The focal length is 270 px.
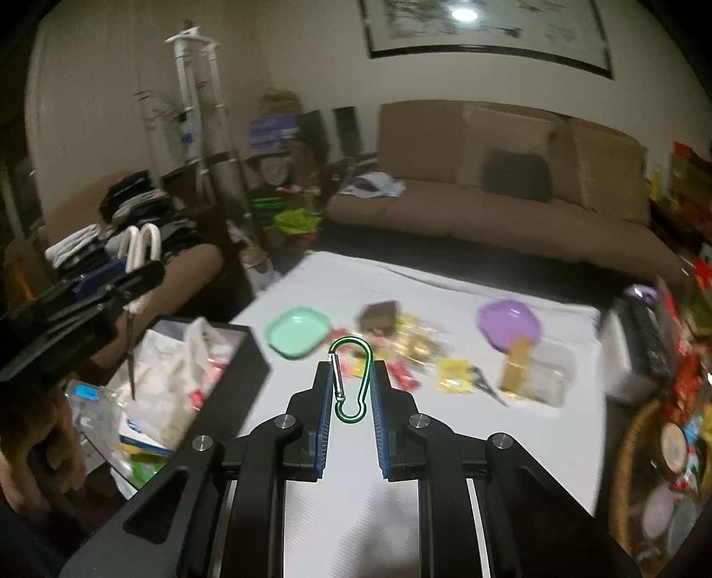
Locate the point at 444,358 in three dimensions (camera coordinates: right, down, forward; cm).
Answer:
(17.8, 11.7, 47.7)

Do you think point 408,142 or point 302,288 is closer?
point 302,288

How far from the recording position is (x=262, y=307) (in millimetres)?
690

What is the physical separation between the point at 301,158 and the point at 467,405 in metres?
1.930

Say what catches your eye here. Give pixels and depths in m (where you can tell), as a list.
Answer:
- purple tray (510, 323): 0.503 m
- brown box (378, 316): 0.514 m
- black box (252, 351): 0.447 m
- white tablecloth (356, 511): 0.283 m
- clear tub (541, 378)
- green carabiner (352, 378): 0.474 m

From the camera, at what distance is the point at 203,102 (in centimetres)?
112.9

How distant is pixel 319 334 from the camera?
22.35 inches

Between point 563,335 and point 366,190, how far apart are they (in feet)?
3.647

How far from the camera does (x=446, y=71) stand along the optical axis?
1.233m

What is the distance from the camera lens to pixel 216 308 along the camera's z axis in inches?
43.83

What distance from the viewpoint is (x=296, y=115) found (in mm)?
1682

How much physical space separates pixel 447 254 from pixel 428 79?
1.245 metres

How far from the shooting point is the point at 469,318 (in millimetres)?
548

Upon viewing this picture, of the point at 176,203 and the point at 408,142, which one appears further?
the point at 408,142

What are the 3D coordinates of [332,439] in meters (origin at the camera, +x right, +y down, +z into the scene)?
(-0.026, 0.224, 0.383)

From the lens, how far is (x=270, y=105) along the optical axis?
5.449 ft

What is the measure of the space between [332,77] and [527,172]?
1516 mm
